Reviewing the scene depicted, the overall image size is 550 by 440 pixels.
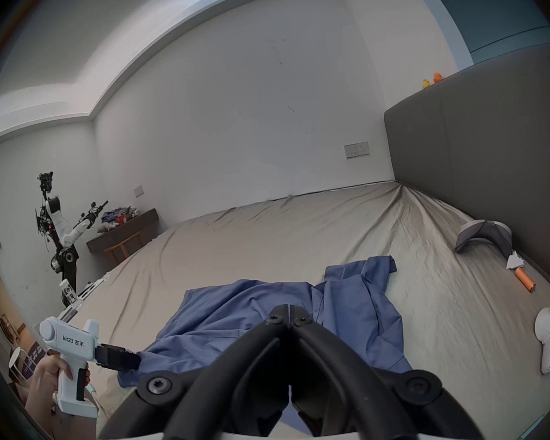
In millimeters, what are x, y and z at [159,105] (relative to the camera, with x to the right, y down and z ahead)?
(-1124, -1096, 1383)

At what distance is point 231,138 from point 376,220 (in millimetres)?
1222

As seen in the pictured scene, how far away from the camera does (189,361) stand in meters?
0.271

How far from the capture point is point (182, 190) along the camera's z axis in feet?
5.411

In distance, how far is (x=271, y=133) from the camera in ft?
4.284

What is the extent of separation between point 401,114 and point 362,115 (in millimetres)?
401

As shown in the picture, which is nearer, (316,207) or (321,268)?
(321,268)

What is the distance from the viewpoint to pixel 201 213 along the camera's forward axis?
5.529ft

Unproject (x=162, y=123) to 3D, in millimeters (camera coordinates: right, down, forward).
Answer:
(-1073, -913, 1443)

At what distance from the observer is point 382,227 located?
1.888 ft

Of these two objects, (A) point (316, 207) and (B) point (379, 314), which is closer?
(B) point (379, 314)

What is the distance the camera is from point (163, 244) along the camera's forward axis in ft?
3.805

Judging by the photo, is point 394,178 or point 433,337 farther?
point 394,178

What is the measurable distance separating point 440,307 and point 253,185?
1408 millimetres

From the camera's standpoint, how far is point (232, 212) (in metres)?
1.438

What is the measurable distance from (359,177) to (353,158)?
5.69 inches

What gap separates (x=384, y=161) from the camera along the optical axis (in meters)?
1.178

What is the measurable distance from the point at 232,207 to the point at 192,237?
1.790 ft

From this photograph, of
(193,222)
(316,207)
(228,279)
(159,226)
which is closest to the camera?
(228,279)

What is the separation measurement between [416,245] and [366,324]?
0.317m

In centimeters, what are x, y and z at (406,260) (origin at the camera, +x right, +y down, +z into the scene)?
(32.8, 9.9, 38.7)

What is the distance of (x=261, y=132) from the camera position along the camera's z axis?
4.327ft

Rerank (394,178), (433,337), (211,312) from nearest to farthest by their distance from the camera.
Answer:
(433,337) < (211,312) < (394,178)
